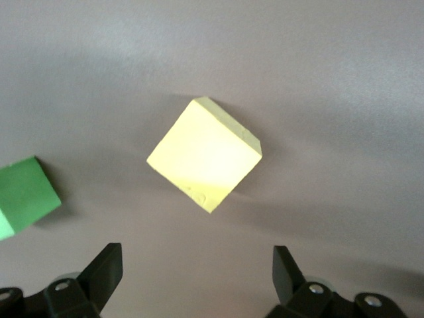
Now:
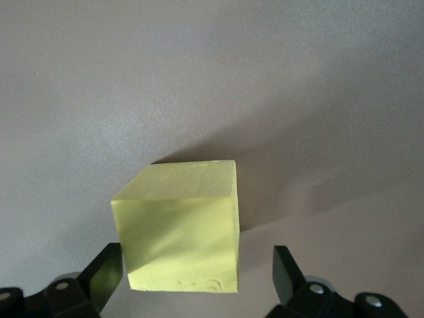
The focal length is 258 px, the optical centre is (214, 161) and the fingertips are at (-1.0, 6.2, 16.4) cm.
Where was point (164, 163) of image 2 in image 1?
[215, 102]
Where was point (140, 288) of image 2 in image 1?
[152, 165]
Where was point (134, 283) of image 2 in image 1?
[151, 159]
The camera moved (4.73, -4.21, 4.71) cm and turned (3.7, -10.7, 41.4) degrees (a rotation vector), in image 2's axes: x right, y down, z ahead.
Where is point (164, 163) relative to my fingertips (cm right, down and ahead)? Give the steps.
In image 1: (215, 102)
Lens distortion: small
Without the rotation = (215, 102) rotated by (-3.7, 10.7, -41.4) degrees = (226, 115)
Parallax in x = 226 - 164 = 62 px
Pixels from centre = 226 - 214 = 12 px
Depth = (focal length * move right - pixels from centre * move ahead) / parallax = (258 * 4.73 - 12 * 4.71) / 62 = (1220.34 - 56.52) / 62 = 1163.82 / 62 = 18.8 cm
Right of the camera = (x - centre x) * depth / focal length = (164 - 214) * 18.8 / 258 = -3.6 cm
Down from the camera = (y - centre y) * depth / focal length = (163 - 161) * 18.8 / 258 = 0.1 cm
From the fingertips = (right, down, depth) - fingertips = (-3.6, 0.1, 18.8) - (-1.0, 6.2, 16.4) = (-2.6, -6.1, 2.4) cm
Between the fingers? no
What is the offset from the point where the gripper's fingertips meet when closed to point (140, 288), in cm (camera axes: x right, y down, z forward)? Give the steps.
In image 1: (152, 165)
Lens distortion: small
Without the rotation = (152, 165) rotated by (-3.7, 10.7, -41.4) degrees = (221, 203)
Parallax in y = 203 - 288 = -85 px
Pixels from centre = 203 - 161 = 42 px
Depth = (focal length * move down - pixels from centre * move ahead) / parallax = (258 * (-4.21) - 42 * 4.71) / (-85) = (-1086.18 - 197.82) / (-85) = -1284 / (-85) = 15.1 cm
Right of the camera = (x - centre x) * depth / focal length = (140 - 214) * 15.1 / 258 = -4.3 cm
Down from the camera = (y - centre y) * depth / focal length = (288 - 161) * 15.1 / 258 = 7.4 cm
From the fingertips = (right, down, depth) - fingertips = (-4.3, 7.4, 15.1) - (-1.0, 6.2, 16.4) = (-3.3, 1.2, -1.3) cm
Between the fingers? maybe
